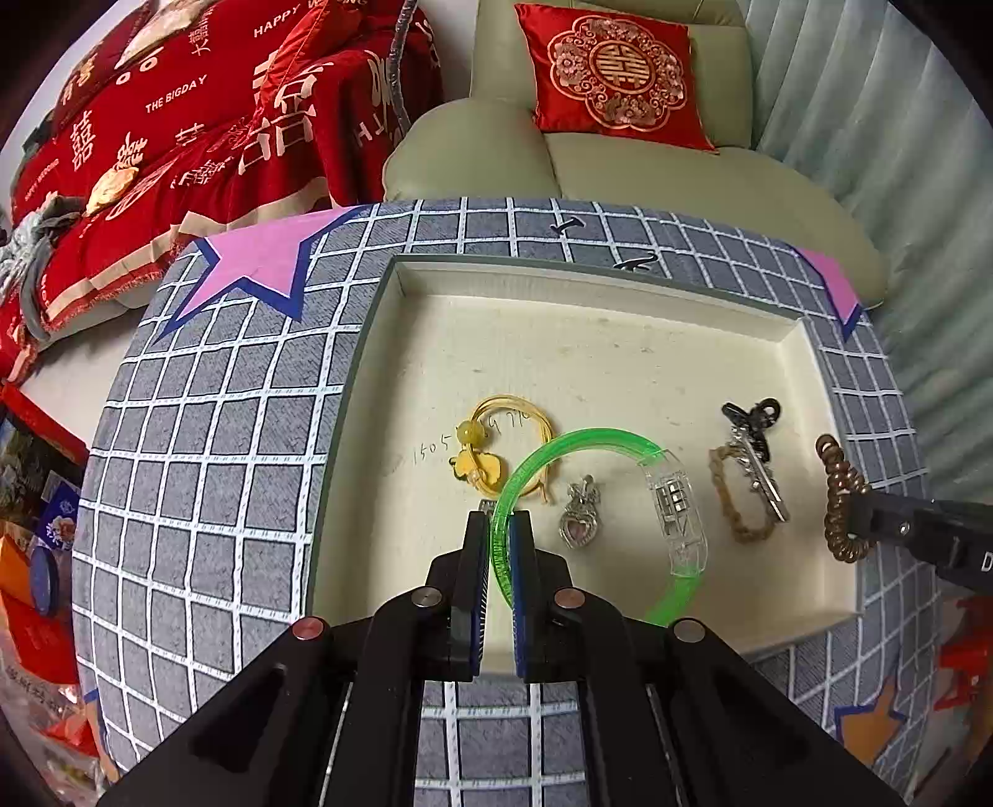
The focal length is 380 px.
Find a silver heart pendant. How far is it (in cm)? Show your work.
Pixel: (580, 518)
Endpoints: (578, 483), (580, 546)
Apparent size = sqrt((580 - 578)^2 + (546 - 483)^2) = 63 px
Actual size: about 3.1 cm
Distance from the camera = focal length * actual size / apparent size = 380 * 3.1 / 63 = 18.7 cm
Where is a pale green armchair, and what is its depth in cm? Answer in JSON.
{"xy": [590, 167], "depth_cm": 52.2}
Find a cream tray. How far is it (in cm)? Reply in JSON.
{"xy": [620, 279], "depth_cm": 21.1}
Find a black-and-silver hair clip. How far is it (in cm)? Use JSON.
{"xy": [753, 434], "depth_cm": 18.5}
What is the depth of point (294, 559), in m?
0.166
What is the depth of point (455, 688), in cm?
14.6
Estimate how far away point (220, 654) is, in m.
0.138
